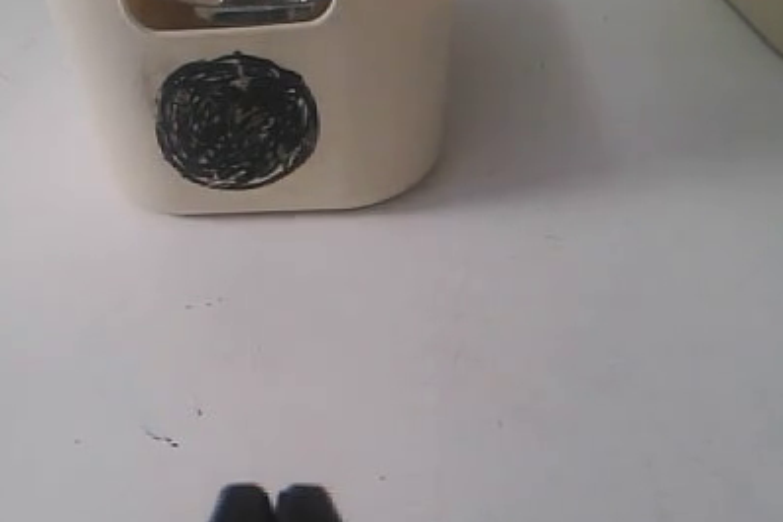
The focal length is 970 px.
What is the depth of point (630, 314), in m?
0.356
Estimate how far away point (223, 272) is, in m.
0.404
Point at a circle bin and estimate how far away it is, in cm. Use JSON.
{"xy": [256, 34], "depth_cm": 36.3}
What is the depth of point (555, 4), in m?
0.565
